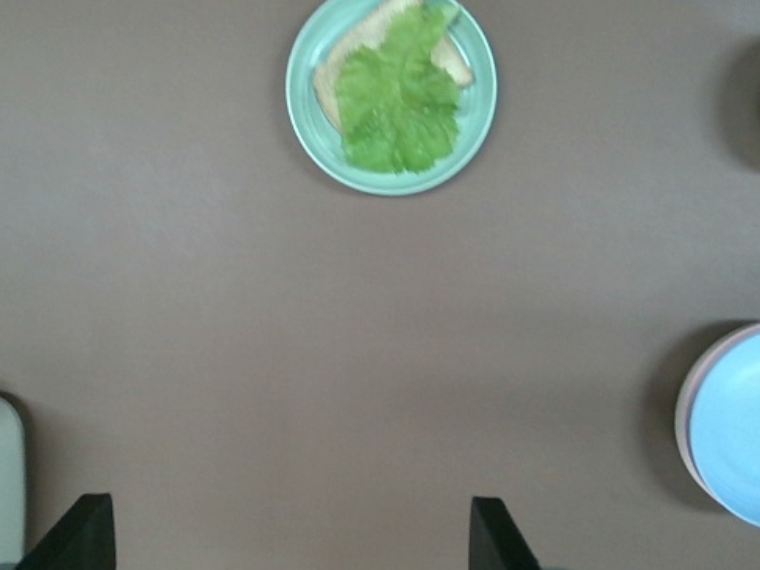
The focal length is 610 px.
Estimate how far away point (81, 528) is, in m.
0.13
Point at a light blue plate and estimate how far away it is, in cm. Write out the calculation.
Pixel: (350, 5)
Edge pixels: (286, 86), (497, 86)
Apparent size = 497 - 286 = 211 px
Physical size ~ 20.1 cm
Distance = focal length * physical size / apparent size = 610 * 20.1 / 211 = 58.1 cm
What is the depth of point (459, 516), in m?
0.63
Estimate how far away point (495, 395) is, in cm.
62.0
